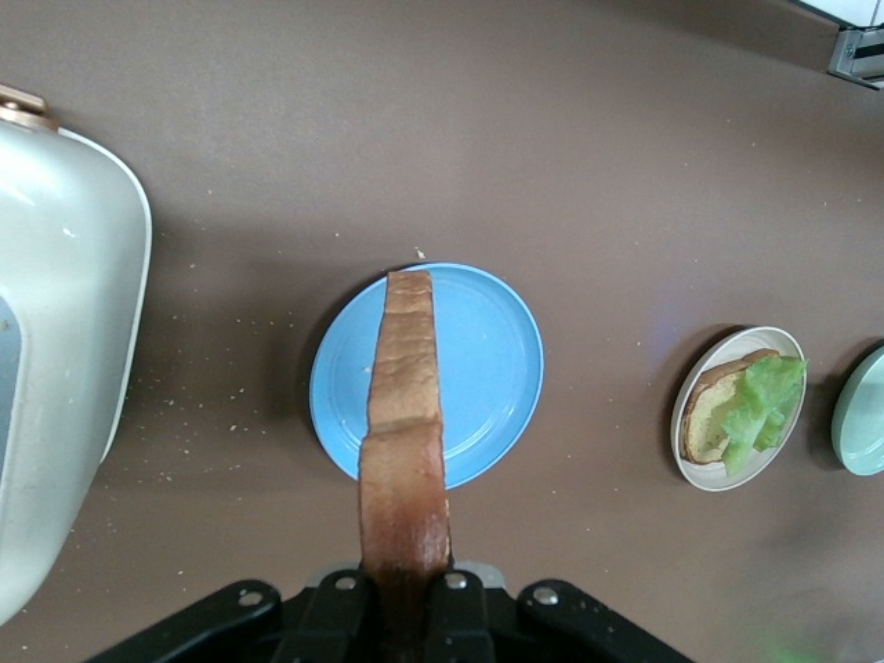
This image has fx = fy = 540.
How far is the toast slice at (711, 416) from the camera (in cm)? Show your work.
Actual size ≈ 12.7 cm
Edge pixels: (688, 459), (743, 357)
Size in pixels = √((743 − 688)² + (459 − 357)²) = 116 px
Depth = focal length × actual size / size in pixels = 540 × 12.7 / 116 = 59.1 cm
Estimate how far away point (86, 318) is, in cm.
21.0
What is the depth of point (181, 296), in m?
0.36
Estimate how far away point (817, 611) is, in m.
0.84
